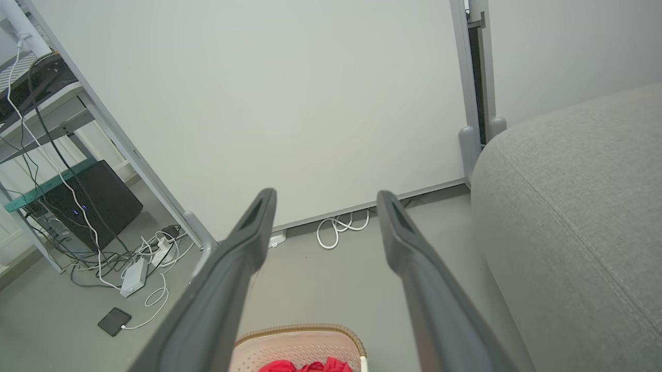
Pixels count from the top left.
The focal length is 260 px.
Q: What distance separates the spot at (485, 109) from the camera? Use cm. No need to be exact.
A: about 65 cm
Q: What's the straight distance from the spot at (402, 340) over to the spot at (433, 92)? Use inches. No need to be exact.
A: about 23 in
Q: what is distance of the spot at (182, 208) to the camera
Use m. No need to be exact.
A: about 0.91 m
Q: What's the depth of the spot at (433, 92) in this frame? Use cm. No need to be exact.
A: about 63 cm
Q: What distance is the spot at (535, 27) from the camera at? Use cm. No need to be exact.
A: about 54 cm
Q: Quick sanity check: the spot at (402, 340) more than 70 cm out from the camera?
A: no
